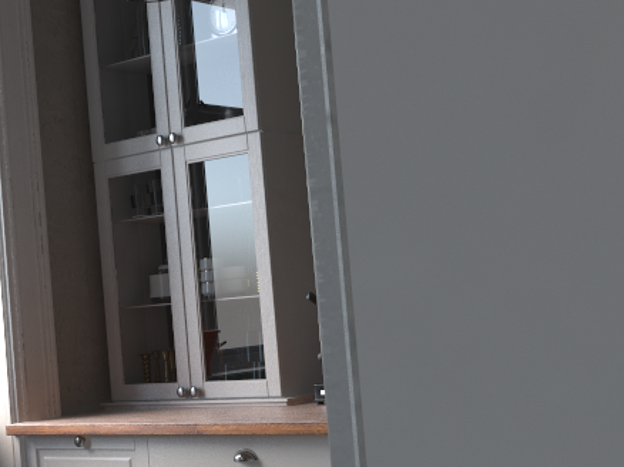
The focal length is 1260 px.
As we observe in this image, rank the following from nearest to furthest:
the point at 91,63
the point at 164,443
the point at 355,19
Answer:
the point at 355,19, the point at 164,443, the point at 91,63

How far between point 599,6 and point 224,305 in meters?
4.04

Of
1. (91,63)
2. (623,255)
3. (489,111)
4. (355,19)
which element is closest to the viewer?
(623,255)

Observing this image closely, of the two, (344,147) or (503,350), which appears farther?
(344,147)

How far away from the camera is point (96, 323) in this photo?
15.6 feet

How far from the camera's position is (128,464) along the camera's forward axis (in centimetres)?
401

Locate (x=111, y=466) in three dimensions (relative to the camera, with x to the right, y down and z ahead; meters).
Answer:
(-0.65, 0.76, 4.06)

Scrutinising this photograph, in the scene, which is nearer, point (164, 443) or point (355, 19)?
point (355, 19)

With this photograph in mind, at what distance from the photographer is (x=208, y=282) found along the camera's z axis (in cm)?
442

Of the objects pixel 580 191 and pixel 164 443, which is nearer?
pixel 580 191

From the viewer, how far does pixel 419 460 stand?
0.40m

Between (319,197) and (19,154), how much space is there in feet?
13.6

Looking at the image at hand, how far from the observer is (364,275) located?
1.34 ft

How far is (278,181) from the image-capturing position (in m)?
4.32

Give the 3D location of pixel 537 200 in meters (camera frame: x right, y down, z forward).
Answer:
(0.07, -0.01, 0.37)

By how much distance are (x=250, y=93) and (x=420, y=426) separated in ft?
12.9

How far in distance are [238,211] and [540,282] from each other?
398 centimetres

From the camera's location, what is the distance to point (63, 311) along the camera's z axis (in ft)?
15.1

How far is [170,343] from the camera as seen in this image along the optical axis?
14.8ft

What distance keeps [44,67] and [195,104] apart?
644 mm

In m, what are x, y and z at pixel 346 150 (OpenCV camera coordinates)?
(0.01, -0.03, 0.41)

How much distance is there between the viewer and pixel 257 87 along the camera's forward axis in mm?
4284

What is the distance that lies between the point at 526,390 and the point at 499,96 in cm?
9
